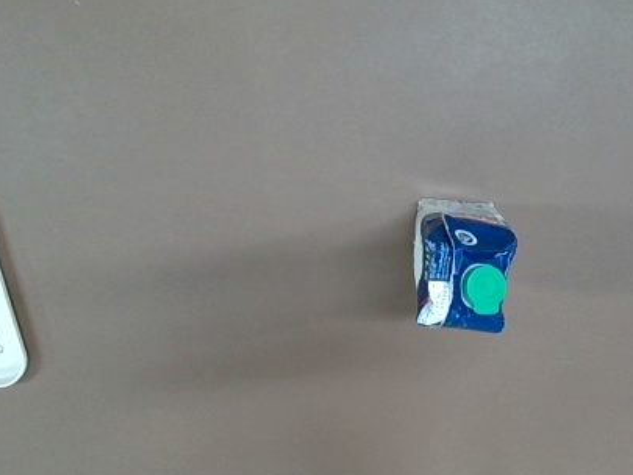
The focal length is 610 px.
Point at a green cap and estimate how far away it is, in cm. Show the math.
Pixel: (483, 285)
Opposite edges: (484, 264), (484, 314)
Apparent size = 314 - 264 = 50 px
Actual size ≈ 3.5 cm
Distance from the camera = focal length · actual size / apparent size = 610 · 3.5 / 50 = 42.7 cm
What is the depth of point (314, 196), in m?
0.62
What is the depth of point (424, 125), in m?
0.60
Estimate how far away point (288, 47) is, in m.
0.58
